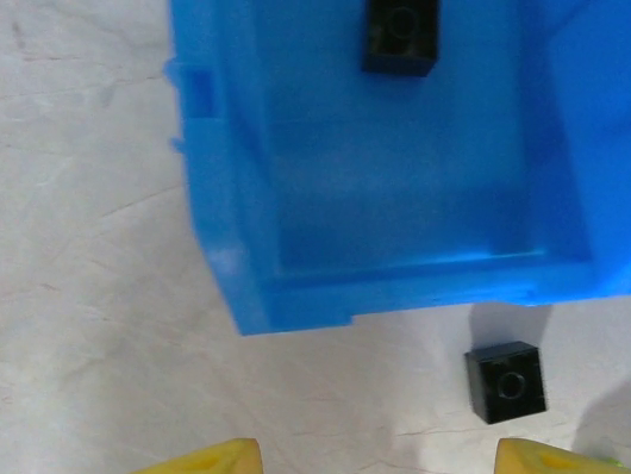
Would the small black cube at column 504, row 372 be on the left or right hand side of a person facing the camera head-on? left
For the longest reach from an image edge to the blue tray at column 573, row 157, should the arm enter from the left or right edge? left
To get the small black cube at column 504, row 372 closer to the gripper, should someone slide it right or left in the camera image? left
